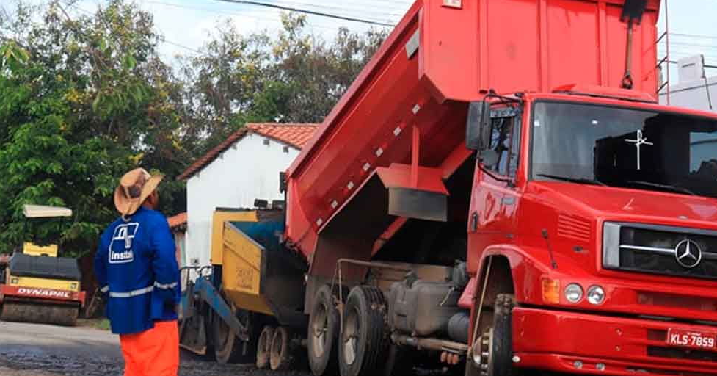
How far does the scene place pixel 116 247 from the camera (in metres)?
7.50

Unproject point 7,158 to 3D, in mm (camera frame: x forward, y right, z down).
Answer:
(34929, -9583, -811)

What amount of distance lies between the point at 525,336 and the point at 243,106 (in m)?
39.2

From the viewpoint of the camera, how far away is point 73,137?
121 feet

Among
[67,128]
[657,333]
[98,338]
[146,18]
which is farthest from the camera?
[146,18]

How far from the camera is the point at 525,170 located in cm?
1012

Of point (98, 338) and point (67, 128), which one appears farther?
point (67, 128)

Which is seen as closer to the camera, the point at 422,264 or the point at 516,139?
the point at 516,139

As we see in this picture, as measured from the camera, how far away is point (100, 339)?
22.8 m

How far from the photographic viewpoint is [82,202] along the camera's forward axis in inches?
1414

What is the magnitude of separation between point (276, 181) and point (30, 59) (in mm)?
26018

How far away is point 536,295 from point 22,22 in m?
29.2

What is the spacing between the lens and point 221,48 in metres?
48.1

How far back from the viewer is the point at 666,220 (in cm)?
920

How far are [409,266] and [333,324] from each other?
1286 mm

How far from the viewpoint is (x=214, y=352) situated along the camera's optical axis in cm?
1847

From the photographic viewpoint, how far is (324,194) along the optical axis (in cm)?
1427

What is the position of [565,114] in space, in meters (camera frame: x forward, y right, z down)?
(10.21, 1.66, -0.59)

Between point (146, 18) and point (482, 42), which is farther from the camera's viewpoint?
point (146, 18)

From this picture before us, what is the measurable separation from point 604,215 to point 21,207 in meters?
27.9

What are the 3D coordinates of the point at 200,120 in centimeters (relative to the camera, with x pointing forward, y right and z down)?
(4705, -581, -247)

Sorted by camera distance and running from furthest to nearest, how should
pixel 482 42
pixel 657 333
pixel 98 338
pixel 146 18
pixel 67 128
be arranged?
pixel 146 18, pixel 67 128, pixel 98 338, pixel 482 42, pixel 657 333

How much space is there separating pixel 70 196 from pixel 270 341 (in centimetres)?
2074
